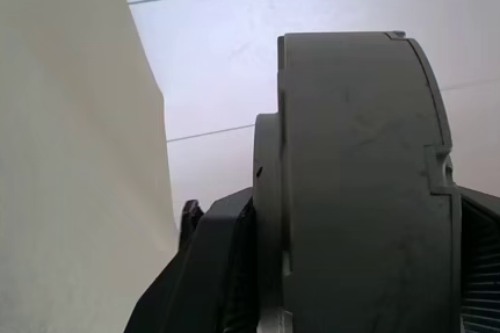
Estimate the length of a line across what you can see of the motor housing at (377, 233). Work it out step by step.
Actual span ≈ 3.6 cm
Edge pixels: (259, 235), (459, 232)
Apparent span = √((459 - 259)² + (235 - 232)²) = 200 px
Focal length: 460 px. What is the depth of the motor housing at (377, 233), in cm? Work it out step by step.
Distance = focal length × actual span / apparent span = 460 × 3.6 / 200 = 8.3 cm
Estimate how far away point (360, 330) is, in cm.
7.6
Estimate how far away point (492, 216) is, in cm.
7.9
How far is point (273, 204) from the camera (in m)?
0.085
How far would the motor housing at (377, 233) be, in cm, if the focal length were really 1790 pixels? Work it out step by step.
Distance = focal length × actual span / apparent span = 1790 × 3.6 / 200 = 32.2 cm
